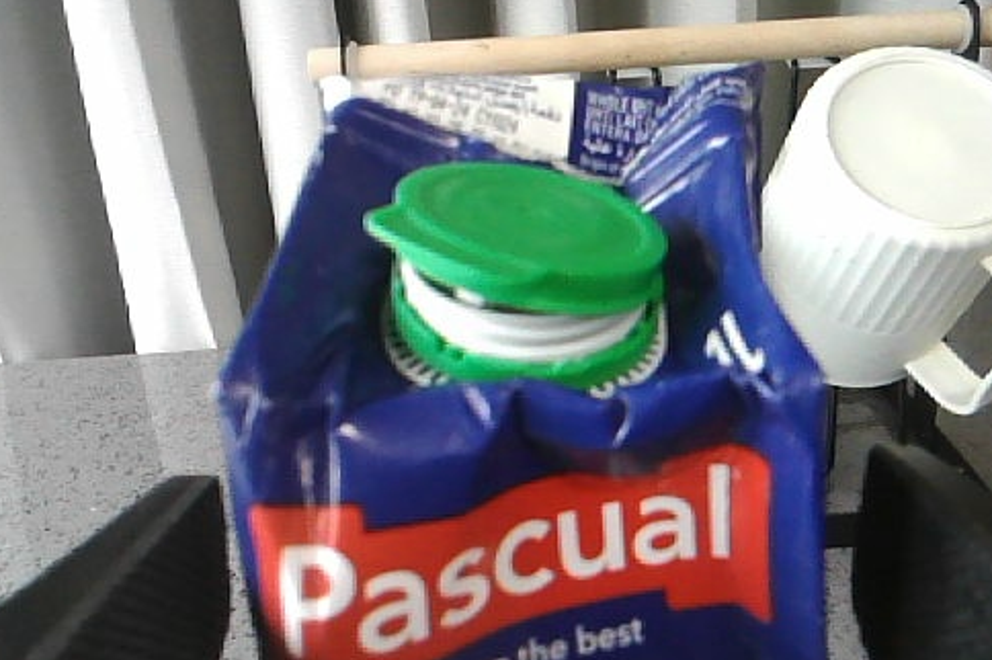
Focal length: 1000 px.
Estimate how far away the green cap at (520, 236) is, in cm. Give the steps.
Physical span ≈ 3.1 cm
Edge pixels: (365, 217), (662, 254)
Span in pixels = √((662 − 365)² + (254 − 217)²) = 299 px
Distance = focal length × physical span / span in pixels = 1000 × 3.1 / 299 = 10.4 cm
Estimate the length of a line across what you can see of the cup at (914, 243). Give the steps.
Physical span ≈ 12.4 cm
Edge pixels: (872, 50), (950, 408)
Span in pixels = √((950 − 872)² + (408 − 50)²) = 366 px
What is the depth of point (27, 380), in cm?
52.3
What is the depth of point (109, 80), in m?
0.49
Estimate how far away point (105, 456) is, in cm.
44.8
